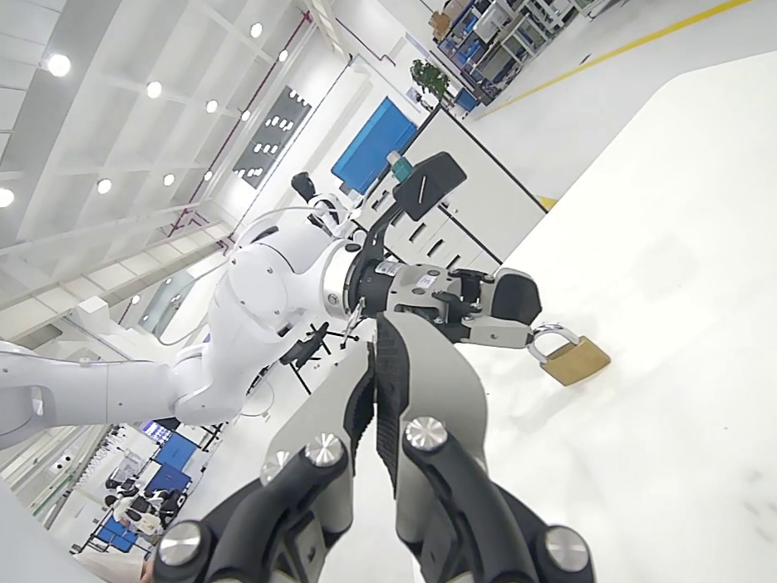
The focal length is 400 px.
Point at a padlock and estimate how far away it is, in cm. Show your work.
Location: (580, 358)
Opposite edges: (548, 374), (579, 336)
Size in pixels = √((579 − 548)² + (374 − 336)²) = 49 px
True size ≈ 4.0 cm
Distance = focal length × true size / size in pixels = 400 × 4.0 / 49 = 32.7 cm
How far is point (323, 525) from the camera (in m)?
0.08
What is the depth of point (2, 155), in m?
3.22
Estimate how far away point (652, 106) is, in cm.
48.6
